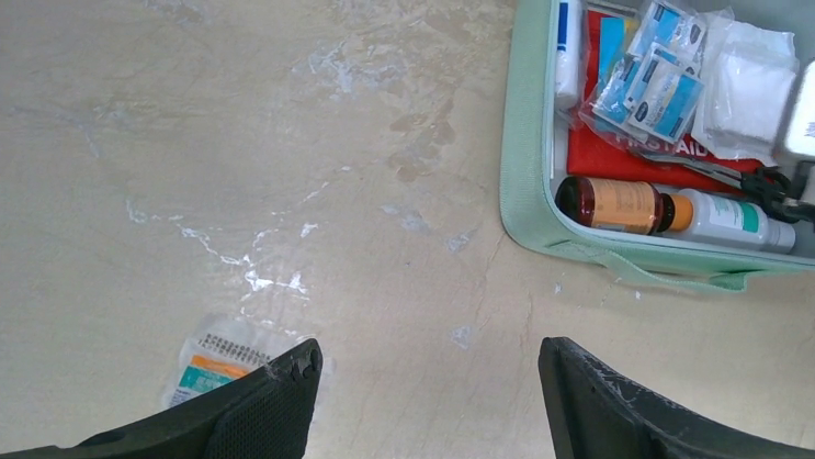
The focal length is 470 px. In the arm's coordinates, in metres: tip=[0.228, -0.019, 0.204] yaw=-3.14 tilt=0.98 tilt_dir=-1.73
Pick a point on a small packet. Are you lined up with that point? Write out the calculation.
Small packet: pixel (217, 368)
Spot straight below the gripper: (388, 337)
Error right in the picture ~ -0.110 m
Error up in the picture ~ -0.021 m
Picture right, in the arm's axes = (cos(yaw), sin(yaw)) = (cos(-3.14), sin(-3.14)) = (-1.000, -0.002)
Picture up, in the arm's axes = (-sin(yaw), cos(yaw)) = (0.002, -1.000)
Move = error right * picture right + error up * picture up = -0.110 * (-1.000, -0.002) + (-0.021) * (0.002, -1.000) = (0.110, 0.021) m
Target = tip + move = (0.228, -0.019) + (0.110, 0.021) = (0.338, 0.002) m
Distance to move = sqrt(0.110**2 + 0.021**2) = 0.112 m
Lined up (within 0.02 m)? 0.112 >= 0.02, so no
